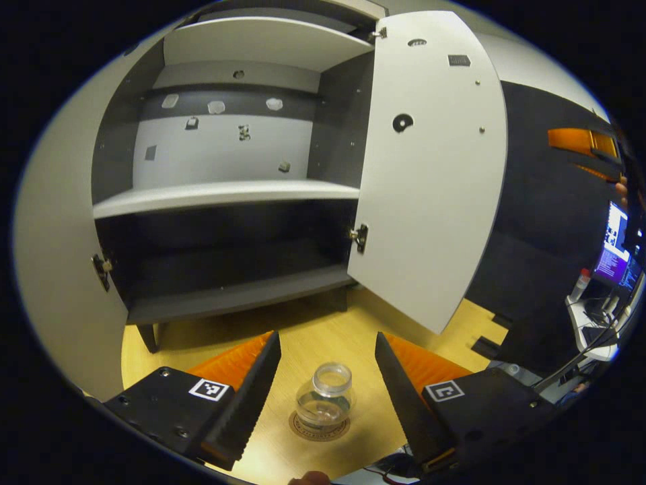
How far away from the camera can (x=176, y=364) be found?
0.855 feet

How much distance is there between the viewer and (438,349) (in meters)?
0.344

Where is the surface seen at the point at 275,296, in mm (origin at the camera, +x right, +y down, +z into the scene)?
(-79, 100, 340)

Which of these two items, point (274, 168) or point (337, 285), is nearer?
point (337, 285)

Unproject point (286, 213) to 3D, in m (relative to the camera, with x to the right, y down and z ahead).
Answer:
(-0.106, -0.095, 0.606)

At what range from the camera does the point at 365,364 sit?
1.054 feet

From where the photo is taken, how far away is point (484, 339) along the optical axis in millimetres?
334

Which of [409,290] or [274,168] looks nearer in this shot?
[409,290]

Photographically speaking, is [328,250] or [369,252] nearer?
[369,252]

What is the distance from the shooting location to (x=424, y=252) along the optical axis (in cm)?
27.2

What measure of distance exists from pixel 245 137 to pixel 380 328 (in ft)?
1.985

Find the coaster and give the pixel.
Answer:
[320,427]

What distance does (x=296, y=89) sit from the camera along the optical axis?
1.475ft

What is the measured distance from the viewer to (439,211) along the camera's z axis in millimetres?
247

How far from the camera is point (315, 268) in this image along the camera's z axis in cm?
43.7

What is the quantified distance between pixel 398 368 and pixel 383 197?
0.958 feet

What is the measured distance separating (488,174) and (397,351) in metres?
0.226

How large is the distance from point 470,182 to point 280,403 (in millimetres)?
431
